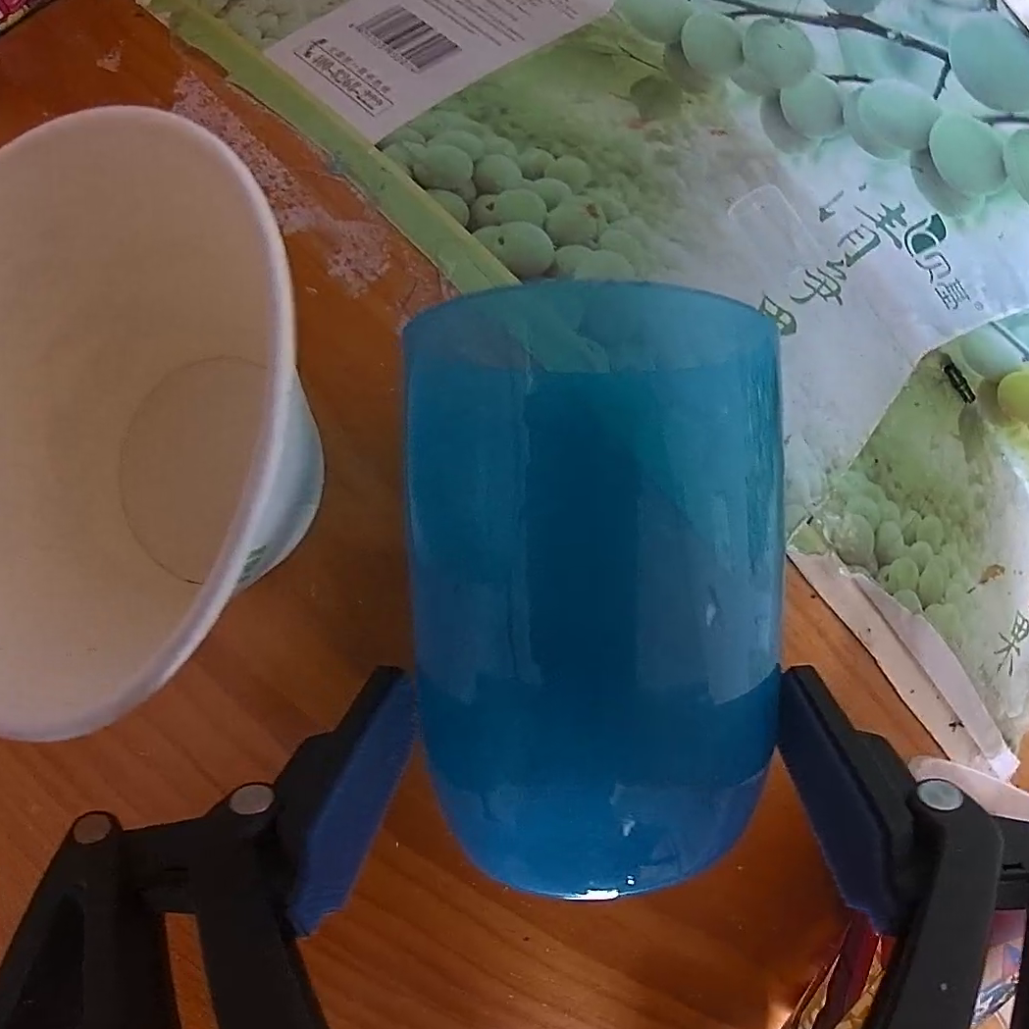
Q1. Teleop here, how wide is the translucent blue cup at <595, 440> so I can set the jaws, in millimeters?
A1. Approximately 61 millimeters.

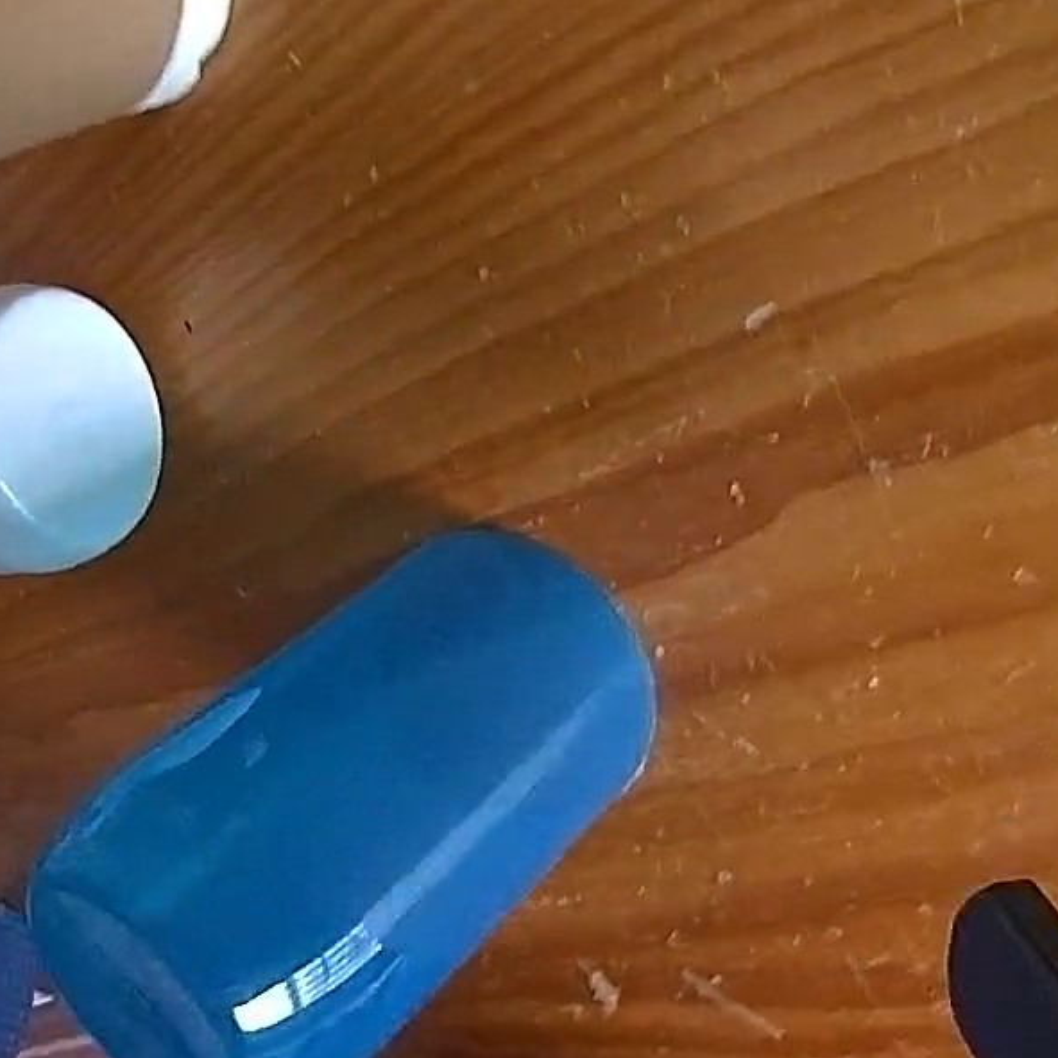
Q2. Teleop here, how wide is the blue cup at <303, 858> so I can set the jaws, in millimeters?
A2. Approximately 56 millimeters.

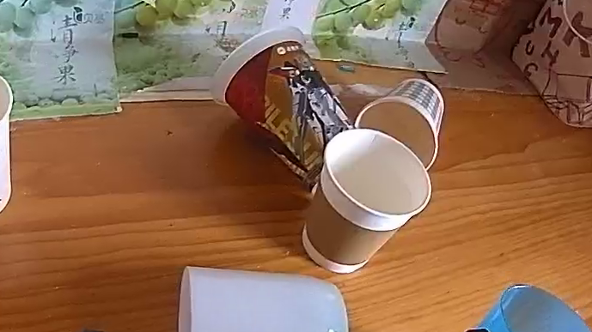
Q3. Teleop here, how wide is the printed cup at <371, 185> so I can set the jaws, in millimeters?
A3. Approximately 61 millimeters.

